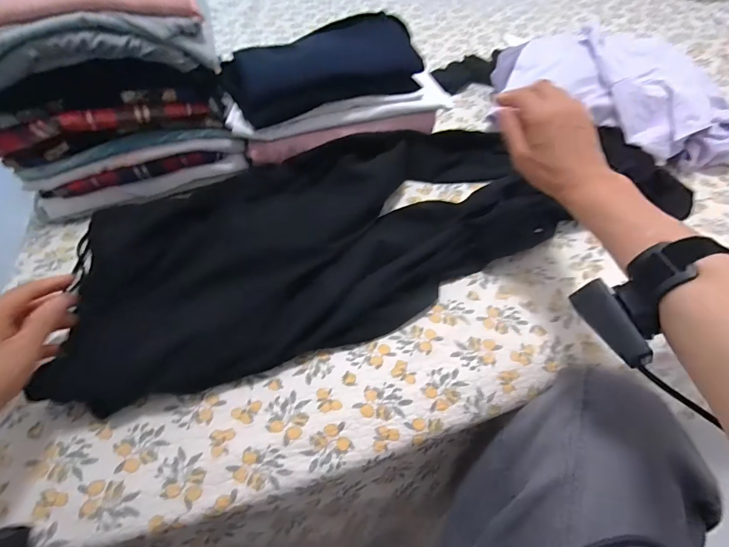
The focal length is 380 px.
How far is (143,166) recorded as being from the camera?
51.9 centimetres

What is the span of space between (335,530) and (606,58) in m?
0.798

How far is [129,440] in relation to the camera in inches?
13.42

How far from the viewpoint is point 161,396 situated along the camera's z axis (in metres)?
0.362

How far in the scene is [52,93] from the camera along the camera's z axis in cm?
44.6

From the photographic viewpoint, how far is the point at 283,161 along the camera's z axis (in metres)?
0.563

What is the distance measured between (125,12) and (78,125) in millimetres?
144

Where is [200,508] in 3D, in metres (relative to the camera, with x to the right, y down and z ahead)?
(-0.140, 0.200, 0.321)

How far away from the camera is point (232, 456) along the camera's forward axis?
0.340 metres

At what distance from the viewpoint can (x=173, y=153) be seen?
523mm

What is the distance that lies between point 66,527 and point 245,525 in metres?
0.146

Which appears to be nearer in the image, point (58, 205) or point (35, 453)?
point (35, 453)

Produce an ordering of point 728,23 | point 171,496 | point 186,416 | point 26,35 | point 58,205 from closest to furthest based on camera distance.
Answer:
point 171,496
point 186,416
point 26,35
point 58,205
point 728,23

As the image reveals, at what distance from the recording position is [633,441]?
316 mm

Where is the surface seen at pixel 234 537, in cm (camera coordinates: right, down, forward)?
(-12.9, 26.2, 37.4)

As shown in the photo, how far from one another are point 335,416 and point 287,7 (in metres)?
1.178

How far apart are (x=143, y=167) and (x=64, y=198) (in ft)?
0.354

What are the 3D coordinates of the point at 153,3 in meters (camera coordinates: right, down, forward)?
(-0.228, -0.291, 0.406)

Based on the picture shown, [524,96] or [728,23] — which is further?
[728,23]

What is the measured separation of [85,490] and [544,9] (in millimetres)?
1387

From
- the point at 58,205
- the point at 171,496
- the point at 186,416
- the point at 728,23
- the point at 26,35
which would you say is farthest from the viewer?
the point at 728,23

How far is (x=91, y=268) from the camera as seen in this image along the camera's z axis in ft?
1.520

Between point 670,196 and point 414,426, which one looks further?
point 670,196
